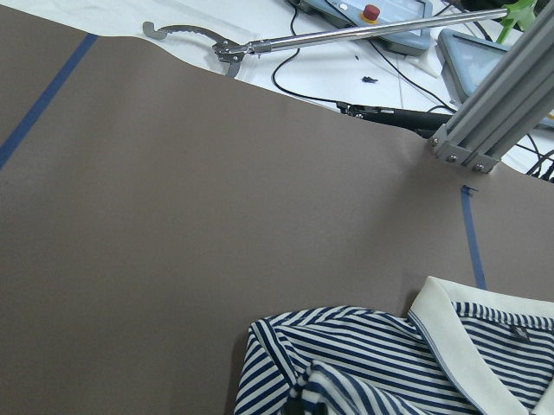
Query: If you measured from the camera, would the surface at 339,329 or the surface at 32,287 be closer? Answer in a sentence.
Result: Of the surface at 339,329 and the surface at 32,287, the shallower in depth is the surface at 32,287.
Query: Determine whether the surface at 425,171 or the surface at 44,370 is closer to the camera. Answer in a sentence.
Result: Comparing the surface at 425,171 and the surface at 44,370, the smaller distance from the camera belongs to the surface at 44,370.
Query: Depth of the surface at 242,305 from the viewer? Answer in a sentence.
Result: Seen from the camera, the surface at 242,305 lies at a depth of 27.8 centimetres.
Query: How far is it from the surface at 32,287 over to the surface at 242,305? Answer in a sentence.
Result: Between the surface at 32,287 and the surface at 242,305, the distance is 13.1 centimetres.
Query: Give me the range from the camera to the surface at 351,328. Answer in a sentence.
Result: The range from the camera to the surface at 351,328 is 28.6 centimetres.
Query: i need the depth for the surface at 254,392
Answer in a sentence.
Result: The surface at 254,392 is at a depth of 24.2 centimetres.
